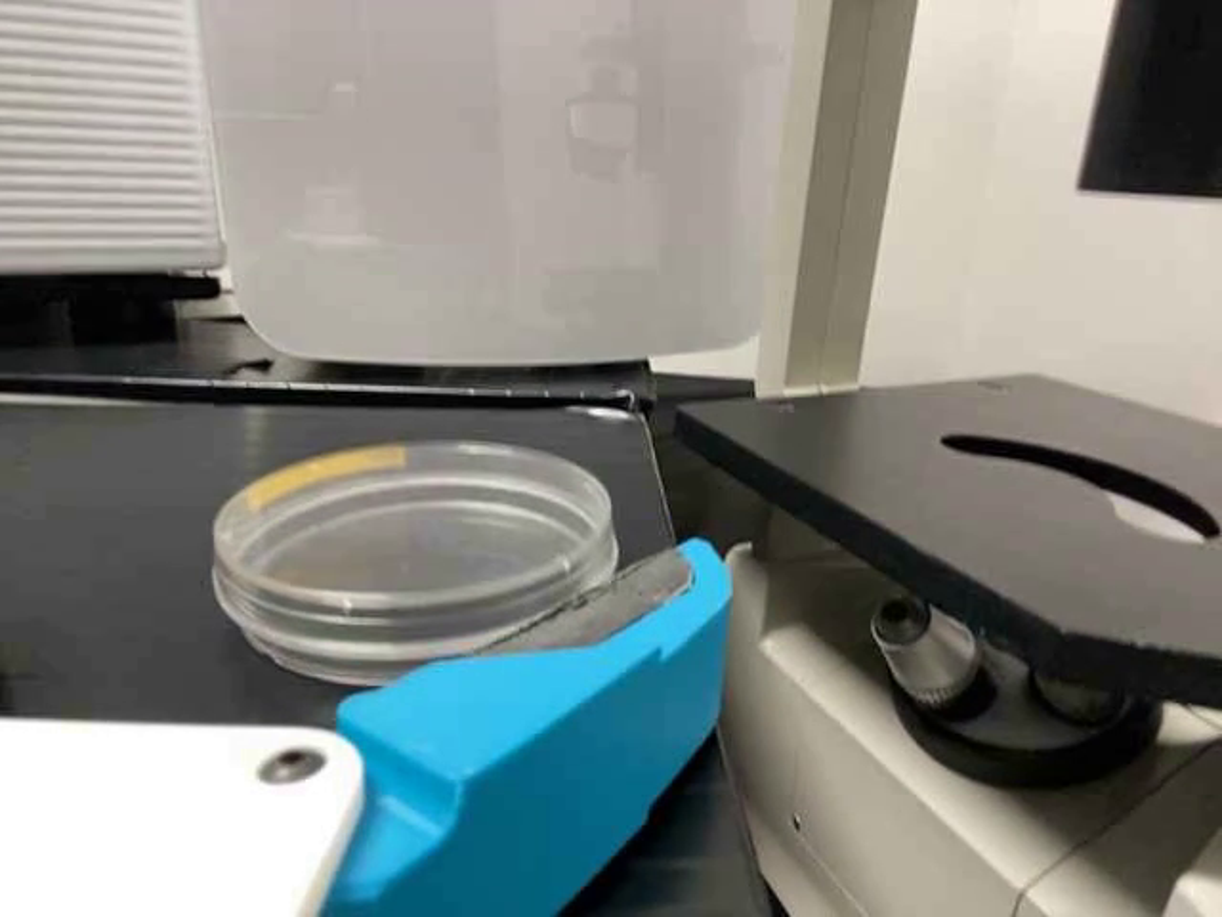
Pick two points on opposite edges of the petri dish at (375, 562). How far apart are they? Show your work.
Actual size ≈ 10.2 cm
Opposite edges: (228, 612), (597, 481)
Size in pixels = √((597 - 228)² + (612 - 481)²) = 392 px
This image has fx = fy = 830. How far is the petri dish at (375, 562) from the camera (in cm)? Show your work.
Depth = focal length × actual size / size in pixels = 830 × 10.2 / 392 = 21.6 cm
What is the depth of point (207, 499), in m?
0.26
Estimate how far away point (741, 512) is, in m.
0.33
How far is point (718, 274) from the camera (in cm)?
42.8
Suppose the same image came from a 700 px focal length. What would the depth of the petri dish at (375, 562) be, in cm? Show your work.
Depth = focal length × actual size / size in pixels = 700 × 10.2 / 392 = 18.2 cm
